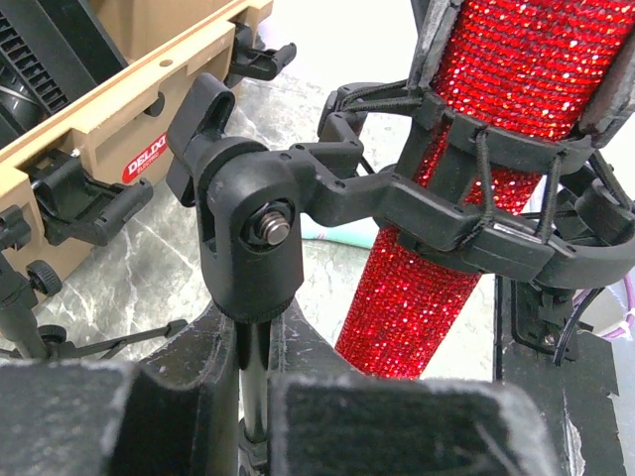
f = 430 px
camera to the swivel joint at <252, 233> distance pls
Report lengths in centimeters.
7.8 cm

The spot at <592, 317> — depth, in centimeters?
51.9 cm

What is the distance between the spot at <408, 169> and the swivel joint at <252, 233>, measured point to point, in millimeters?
67 mm

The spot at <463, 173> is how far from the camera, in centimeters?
11.7 cm

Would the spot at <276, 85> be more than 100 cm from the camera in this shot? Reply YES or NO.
NO

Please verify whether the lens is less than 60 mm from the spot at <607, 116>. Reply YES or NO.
NO

